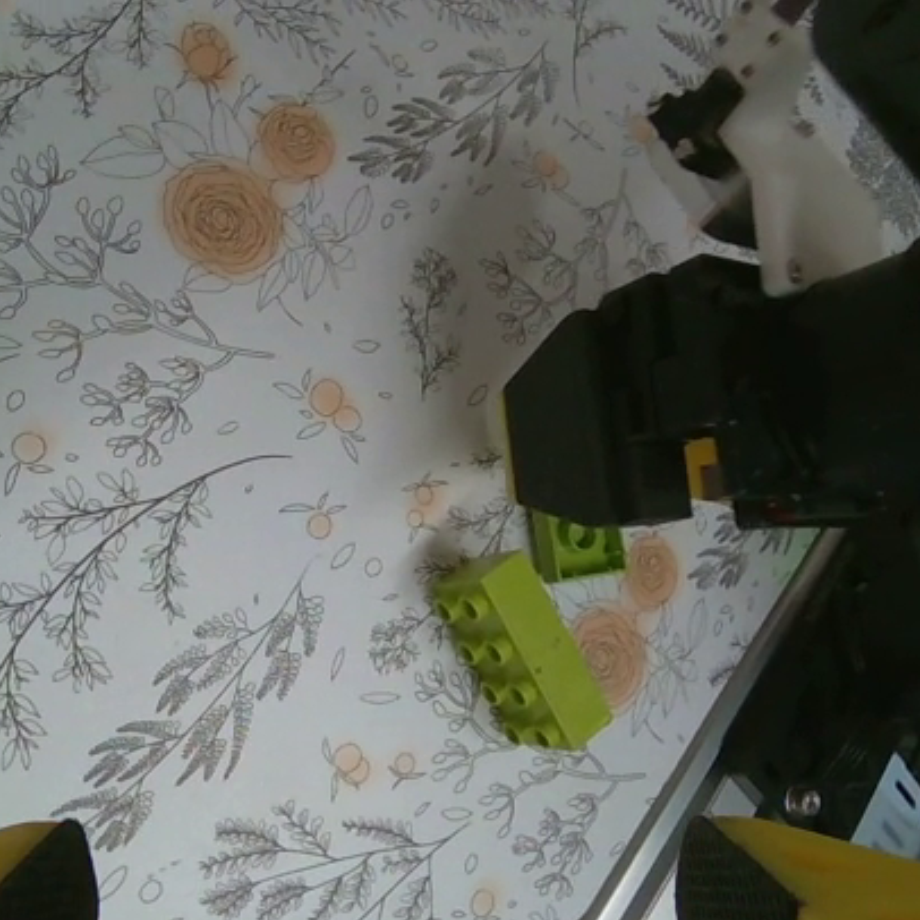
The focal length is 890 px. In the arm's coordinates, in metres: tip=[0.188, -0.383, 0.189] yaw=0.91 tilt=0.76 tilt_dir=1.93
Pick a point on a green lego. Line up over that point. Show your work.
Green lego: pixel (524, 649)
Where the gripper would land: (109, 762)
Error right in the image ≈ 0.118 m
Error up in the image ≈ 0.031 m
Image right, in the arm's axes = (cos(yaw), sin(yaw)) = (cos(0.91), sin(0.91)) = (0.614, 0.790)
Image up, in the arm's axes = (-sin(yaw), cos(yaw)) = (-0.790, 0.614)
Move = error right × image right + error up × image up = 0.118 × (0.614, 0.790) + 0.031 × (-0.790, 0.614) = (0.048, 0.112) m
New position = tip + move = (0.188, -0.383) + (0.048, 0.112) = (0.236, -0.271) m
Distance to move = √(0.048² + 0.112²) = 0.122 m
Lined up before moving (within 0.02 m)? 0.122 ≥ 0.02, so no
